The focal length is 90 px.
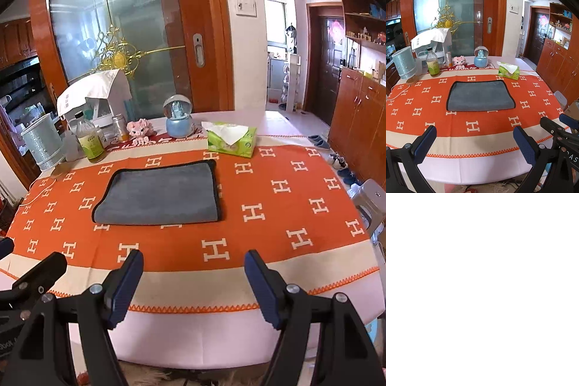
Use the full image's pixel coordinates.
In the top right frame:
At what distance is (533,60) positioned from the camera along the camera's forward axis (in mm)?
2663

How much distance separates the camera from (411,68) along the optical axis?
405 mm

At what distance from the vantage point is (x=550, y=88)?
5.456ft

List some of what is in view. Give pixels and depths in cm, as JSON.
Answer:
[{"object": "orange H-patterned tablecloth", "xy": [415, 104], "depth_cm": 37.3}, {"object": "snow globe", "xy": [481, 57], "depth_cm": 59.1}, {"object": "pink toy", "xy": [459, 61], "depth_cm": 58.2}, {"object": "teal lamp", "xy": [405, 64], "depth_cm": 35.6}, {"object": "green tissue box", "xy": [509, 72], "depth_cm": 49.9}, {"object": "bottle", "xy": [433, 64], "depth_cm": 46.4}]

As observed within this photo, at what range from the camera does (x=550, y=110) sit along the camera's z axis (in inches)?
15.90

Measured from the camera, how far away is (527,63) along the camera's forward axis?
8.495ft

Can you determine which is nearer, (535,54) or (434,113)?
(434,113)

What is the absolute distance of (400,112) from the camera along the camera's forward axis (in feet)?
1.074

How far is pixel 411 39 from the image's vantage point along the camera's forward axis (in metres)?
0.523

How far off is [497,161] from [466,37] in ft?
2.953

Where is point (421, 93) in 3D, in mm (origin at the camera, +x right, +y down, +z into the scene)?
(-341, -21, 427)

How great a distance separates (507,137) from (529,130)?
10.2 cm

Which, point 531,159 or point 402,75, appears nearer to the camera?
point 531,159

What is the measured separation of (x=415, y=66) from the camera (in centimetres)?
44.0

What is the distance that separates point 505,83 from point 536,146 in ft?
1.421

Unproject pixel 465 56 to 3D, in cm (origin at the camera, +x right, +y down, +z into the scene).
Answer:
(-14.7, -37.0, 78.0)

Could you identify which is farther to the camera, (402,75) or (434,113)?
(402,75)

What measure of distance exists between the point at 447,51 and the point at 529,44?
3.192 m
